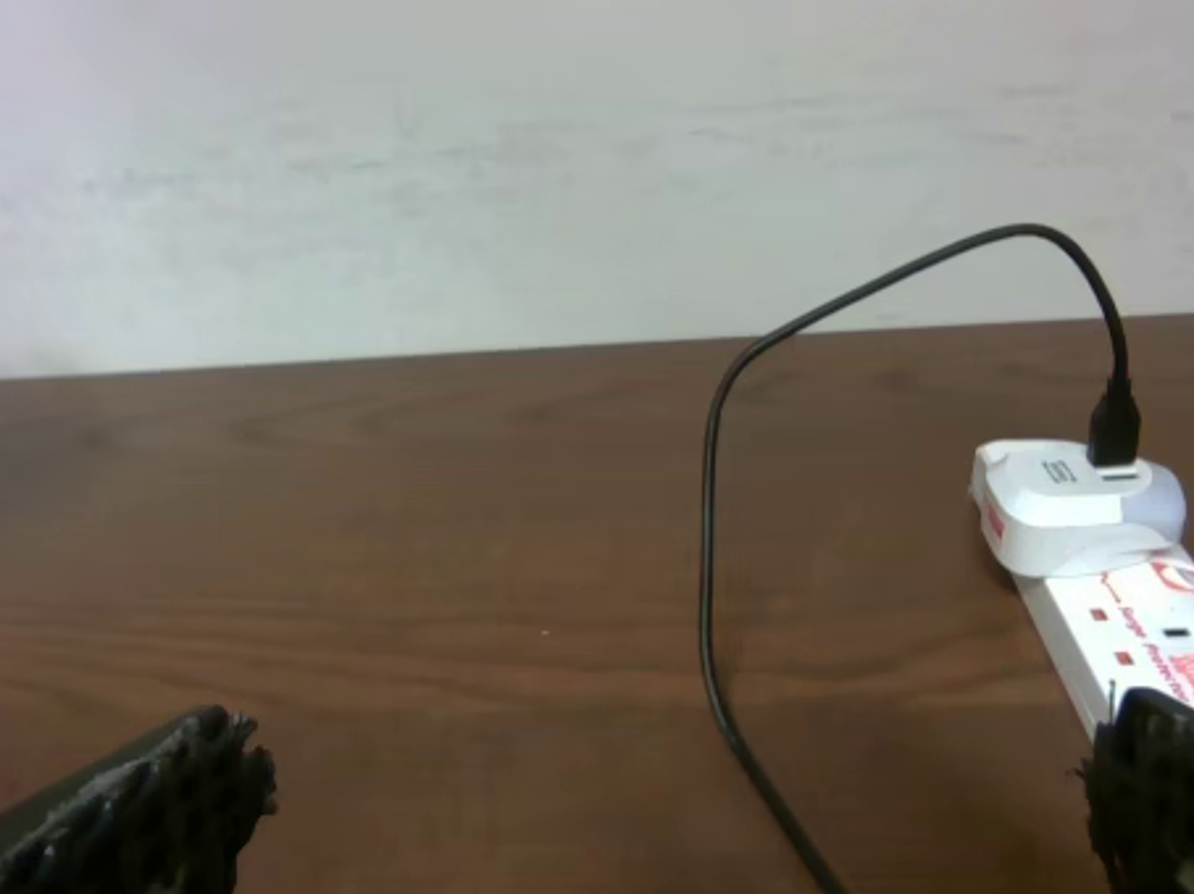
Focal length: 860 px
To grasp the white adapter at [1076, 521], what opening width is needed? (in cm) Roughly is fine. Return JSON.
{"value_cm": 7}
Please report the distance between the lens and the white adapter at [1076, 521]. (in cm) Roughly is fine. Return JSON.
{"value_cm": 32}
